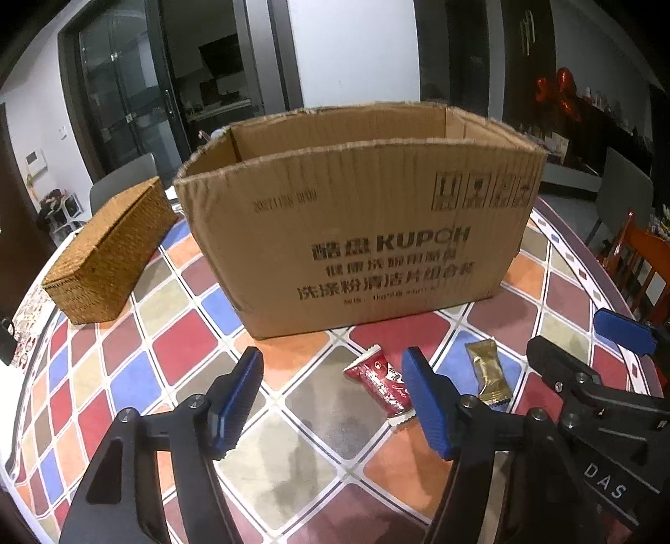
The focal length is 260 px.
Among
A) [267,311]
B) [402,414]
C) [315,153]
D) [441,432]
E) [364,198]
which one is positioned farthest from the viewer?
[267,311]

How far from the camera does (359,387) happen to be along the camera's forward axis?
178 millimetres

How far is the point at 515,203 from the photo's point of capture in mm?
132

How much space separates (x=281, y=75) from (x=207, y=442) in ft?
4.598

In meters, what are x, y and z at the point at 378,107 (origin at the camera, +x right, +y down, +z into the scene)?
(0.046, -0.172, 0.205)

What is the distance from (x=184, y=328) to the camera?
0.233 m

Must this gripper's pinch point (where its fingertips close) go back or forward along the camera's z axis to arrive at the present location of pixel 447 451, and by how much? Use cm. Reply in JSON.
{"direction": "back", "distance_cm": 7.2}

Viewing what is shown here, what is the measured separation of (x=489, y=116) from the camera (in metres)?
1.756

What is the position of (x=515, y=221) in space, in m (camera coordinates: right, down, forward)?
(0.130, -0.045, 0.144)

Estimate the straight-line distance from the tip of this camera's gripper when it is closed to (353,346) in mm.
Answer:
76

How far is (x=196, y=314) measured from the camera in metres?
0.244

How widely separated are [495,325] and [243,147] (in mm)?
290

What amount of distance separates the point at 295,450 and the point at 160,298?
0.801 feet

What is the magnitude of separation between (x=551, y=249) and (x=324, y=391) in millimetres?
335

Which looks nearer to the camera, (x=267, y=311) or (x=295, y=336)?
(x=267, y=311)

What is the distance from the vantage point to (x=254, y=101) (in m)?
1.183

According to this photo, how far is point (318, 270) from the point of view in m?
0.160

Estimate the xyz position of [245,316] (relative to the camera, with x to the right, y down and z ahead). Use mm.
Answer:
(-65, 24, 186)

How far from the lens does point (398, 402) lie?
15.1cm

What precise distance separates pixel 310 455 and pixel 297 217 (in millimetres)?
151

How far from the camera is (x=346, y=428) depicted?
6.21 inches

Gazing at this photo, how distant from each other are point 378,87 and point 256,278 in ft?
4.194

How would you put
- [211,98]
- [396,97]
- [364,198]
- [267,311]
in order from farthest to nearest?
1. [211,98]
2. [396,97]
3. [267,311]
4. [364,198]

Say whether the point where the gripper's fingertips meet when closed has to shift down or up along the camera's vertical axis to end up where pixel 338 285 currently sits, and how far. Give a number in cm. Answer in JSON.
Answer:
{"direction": "up", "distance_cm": 3.4}

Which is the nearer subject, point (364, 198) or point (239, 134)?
point (364, 198)

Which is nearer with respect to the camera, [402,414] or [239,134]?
[402,414]

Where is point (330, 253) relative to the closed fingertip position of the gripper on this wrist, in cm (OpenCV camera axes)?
(-0.1, -5.3, 2.0)
